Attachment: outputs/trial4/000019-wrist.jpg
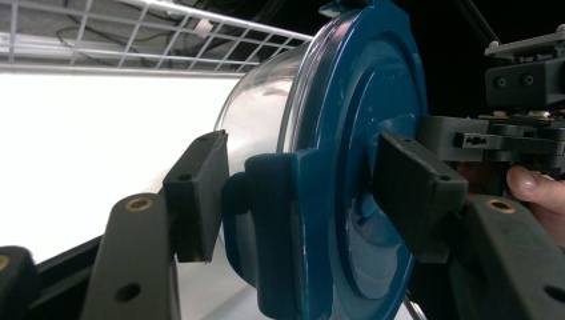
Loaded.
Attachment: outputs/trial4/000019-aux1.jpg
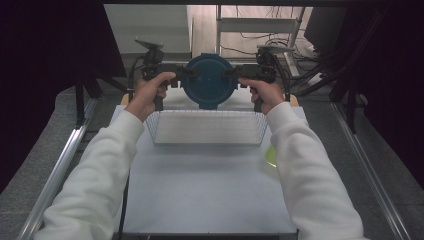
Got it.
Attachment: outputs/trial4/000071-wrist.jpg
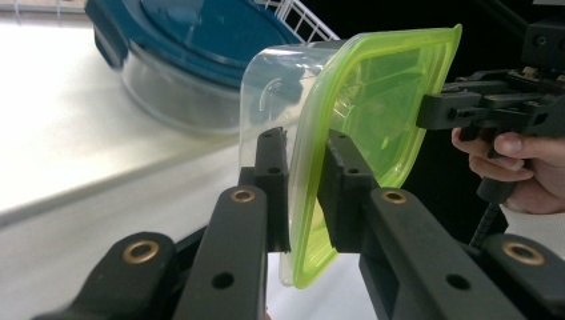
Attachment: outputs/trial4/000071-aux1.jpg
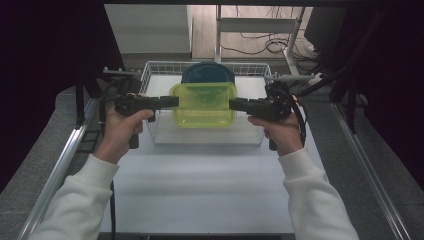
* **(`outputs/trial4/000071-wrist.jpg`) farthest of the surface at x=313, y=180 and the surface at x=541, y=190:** the surface at x=541, y=190
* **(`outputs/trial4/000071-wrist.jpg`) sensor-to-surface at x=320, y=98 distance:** 3.6 inches
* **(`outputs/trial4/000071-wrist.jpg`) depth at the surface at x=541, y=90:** 7.9 inches
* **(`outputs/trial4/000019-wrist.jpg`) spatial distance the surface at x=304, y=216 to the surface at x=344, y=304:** 2.0 inches
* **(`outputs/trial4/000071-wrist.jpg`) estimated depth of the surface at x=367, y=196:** 3.2 inches
